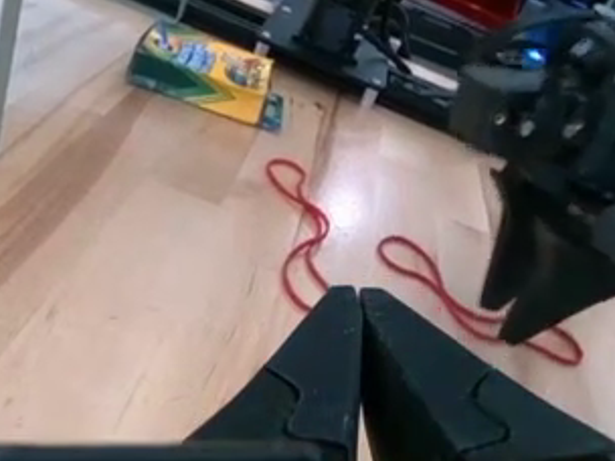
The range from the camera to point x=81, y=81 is 43.5 centimeters.
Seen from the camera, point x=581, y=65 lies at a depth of 30.6 centimeters.
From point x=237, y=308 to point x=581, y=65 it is 19.9 centimeters.
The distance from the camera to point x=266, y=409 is 6.7 centimeters.
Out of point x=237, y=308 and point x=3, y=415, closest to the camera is point x=3, y=415.
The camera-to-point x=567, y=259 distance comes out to 31.2 centimeters.
